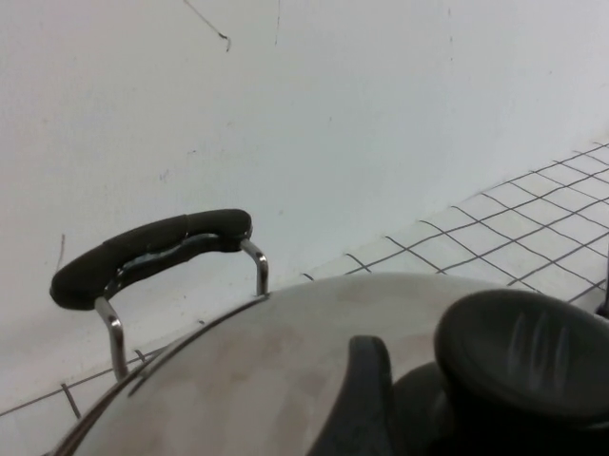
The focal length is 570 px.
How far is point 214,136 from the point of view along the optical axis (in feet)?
1.19

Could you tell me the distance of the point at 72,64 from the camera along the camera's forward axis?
0.955ft

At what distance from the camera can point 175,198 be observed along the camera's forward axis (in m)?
0.37

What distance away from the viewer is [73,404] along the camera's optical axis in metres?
0.36

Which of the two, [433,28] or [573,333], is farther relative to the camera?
[433,28]

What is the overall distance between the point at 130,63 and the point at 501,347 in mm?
265

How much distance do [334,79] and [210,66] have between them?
0.324ft

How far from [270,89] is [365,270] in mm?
180

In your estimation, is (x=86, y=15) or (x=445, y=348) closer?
(x=445, y=348)

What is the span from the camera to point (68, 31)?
0.28 metres

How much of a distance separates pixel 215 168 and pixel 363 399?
30.5cm

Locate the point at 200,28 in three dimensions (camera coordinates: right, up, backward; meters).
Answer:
(-0.056, 0.116, -0.323)

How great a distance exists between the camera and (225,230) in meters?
0.23

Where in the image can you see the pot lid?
(286,379)

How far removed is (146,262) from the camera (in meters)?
0.21

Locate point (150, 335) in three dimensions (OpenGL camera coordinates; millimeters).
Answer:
(-108, -73, -416)

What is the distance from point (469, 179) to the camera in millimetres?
573
